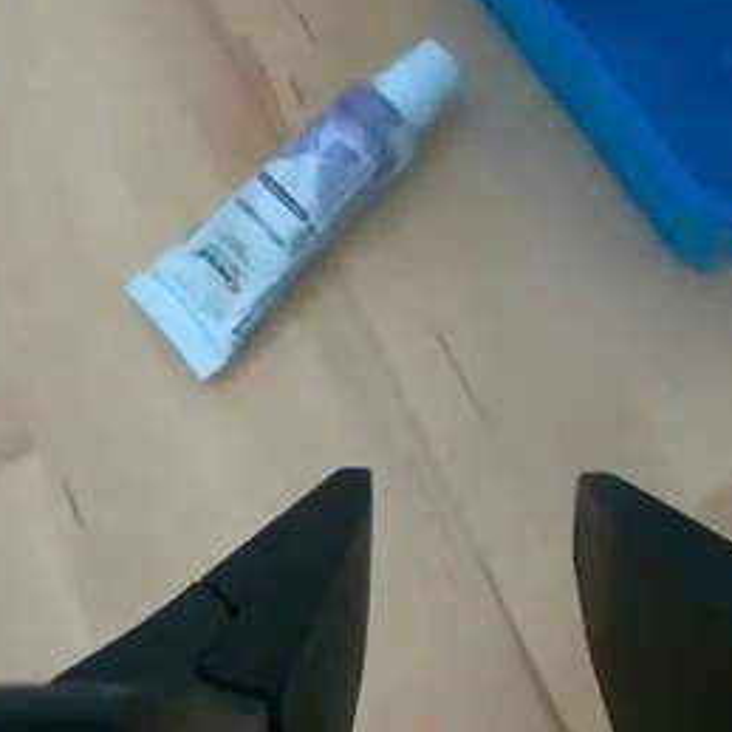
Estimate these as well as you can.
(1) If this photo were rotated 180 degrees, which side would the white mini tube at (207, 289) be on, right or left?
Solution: right
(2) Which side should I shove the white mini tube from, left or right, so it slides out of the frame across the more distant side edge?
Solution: left
